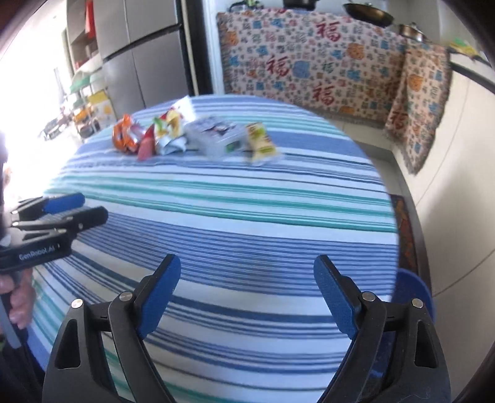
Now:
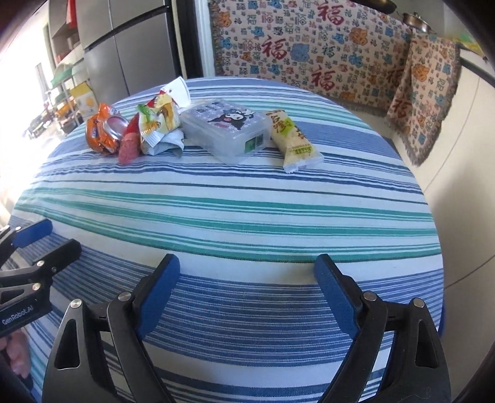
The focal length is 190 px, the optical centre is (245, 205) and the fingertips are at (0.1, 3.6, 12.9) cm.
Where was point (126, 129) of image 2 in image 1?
[144, 135]
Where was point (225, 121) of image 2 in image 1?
[214, 131]
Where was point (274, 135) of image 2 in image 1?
[250, 141]
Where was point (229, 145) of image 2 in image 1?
[215, 148]
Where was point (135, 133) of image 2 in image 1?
[151, 138]
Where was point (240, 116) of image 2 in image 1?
[225, 127]
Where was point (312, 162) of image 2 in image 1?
[274, 159]
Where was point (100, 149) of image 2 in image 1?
[124, 149]
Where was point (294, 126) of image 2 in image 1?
[265, 134]
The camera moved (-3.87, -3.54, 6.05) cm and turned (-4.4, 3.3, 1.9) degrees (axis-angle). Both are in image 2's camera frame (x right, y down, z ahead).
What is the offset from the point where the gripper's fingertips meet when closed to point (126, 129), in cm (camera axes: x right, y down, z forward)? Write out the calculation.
Same point in image 1: (144, 135)
Lens distortion: too large to triangulate
Estimated depth ≈ 18.0 cm
Right of the camera ≈ -14.0 cm
Down from the camera ≈ -8.9 cm
Offset = (right, down, depth) - fingertips = (-14.0, -8.9, 18.0) - (0.1, 3.6, 12.9) = (-14.1, -12.5, 5.1) cm
Would the fingertips close on that exact spot? no
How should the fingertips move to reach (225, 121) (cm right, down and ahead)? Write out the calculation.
Same point in image 1: (214, 131)
Lens distortion: too large to triangulate
Estimated depth ≈ 16.1 cm
Right of the camera ≈ -1.9 cm
Down from the camera ≈ -7.6 cm
Offset = (right, down, depth) - fingertips = (-1.9, -7.6, 16.1) - (0.1, 3.6, 12.9) = (-2.0, -11.2, 3.2) cm
Would the fingertips close on that exact spot? no
